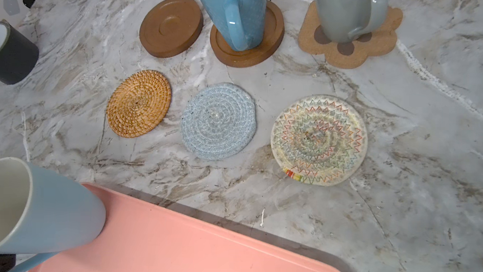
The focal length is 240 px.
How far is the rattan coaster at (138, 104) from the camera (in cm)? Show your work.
Real span ≈ 10.8 cm
Edges: (112, 129), (166, 78)
Apparent span = √((166 − 112)² + (129 − 78)²) = 74 px
Distance from the camera = focal length × real span ÷ apparent span = 240 × 10.8 ÷ 74 = 35.0 cm
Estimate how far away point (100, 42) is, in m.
0.44
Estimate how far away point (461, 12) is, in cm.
29.2
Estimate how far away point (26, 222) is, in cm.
21.3
